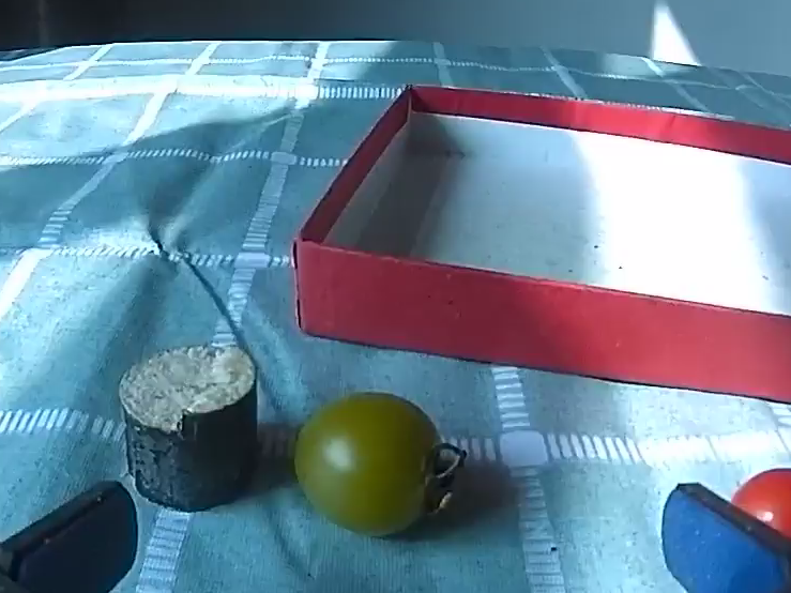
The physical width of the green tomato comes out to 34 mm.
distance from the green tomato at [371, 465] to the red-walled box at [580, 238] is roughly 181 mm
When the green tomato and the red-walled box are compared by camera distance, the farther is the red-walled box.
